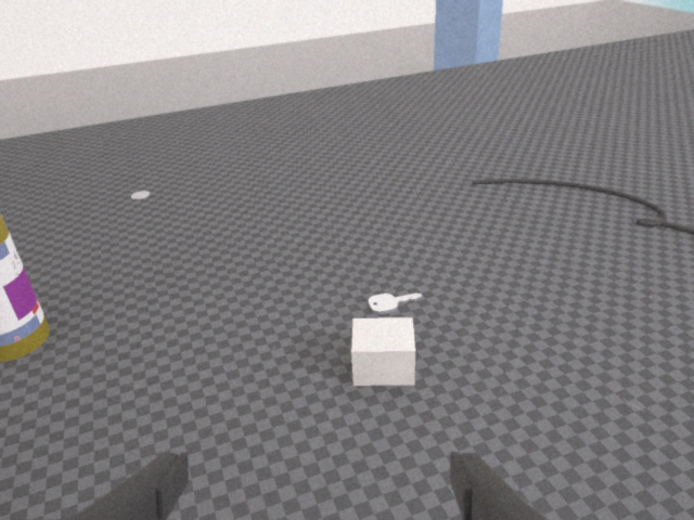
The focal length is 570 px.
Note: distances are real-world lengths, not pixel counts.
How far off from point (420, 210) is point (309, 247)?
0.436ft

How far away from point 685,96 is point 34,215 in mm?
930

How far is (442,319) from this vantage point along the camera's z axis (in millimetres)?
456

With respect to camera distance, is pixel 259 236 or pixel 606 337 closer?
pixel 606 337

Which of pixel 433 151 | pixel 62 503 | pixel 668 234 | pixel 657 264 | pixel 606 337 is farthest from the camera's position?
pixel 433 151

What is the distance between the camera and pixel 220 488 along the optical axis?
33.5 cm

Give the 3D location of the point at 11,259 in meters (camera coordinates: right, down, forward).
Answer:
(-0.245, 0.000, 0.418)

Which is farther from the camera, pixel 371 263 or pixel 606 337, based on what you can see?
pixel 371 263

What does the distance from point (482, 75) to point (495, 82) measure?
0.053m

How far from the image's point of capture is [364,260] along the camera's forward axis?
21.05 inches

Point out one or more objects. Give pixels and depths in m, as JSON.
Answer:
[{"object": "coin", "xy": [140, 195], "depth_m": 0.674}, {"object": "block", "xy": [383, 352], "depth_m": 0.381}, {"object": "key", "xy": [389, 302], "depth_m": 0.472}]

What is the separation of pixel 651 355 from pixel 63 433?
408 millimetres

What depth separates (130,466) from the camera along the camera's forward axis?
35.1 cm

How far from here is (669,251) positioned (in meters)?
0.522

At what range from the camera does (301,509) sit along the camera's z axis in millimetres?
321

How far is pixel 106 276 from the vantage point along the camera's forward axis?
1.749 feet

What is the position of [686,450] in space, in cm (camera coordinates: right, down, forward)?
(20.3, 11.4, 34.1)

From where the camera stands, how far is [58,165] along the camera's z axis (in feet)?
2.536
